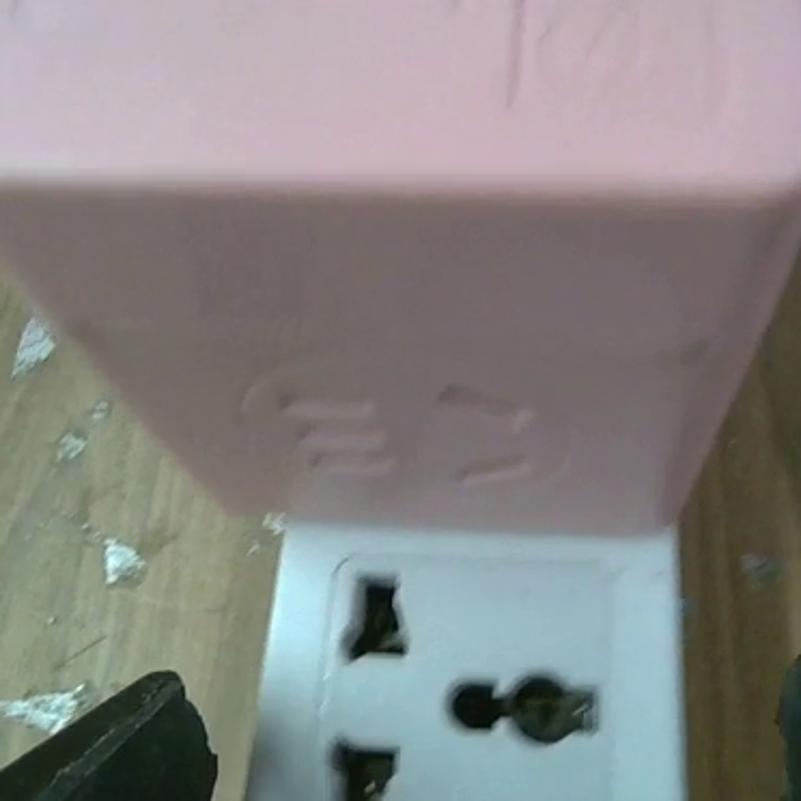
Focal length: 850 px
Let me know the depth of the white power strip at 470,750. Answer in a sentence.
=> Measured from the camera, the white power strip at 470,750 is 91 mm away.
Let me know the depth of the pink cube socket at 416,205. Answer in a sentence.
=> Measured from the camera, the pink cube socket at 416,205 is 51 mm away.
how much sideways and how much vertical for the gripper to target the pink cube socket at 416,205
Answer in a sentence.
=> The gripper is lined up with the pink cube socket at 416,205 once it moves 5 mm left and 61 mm up.
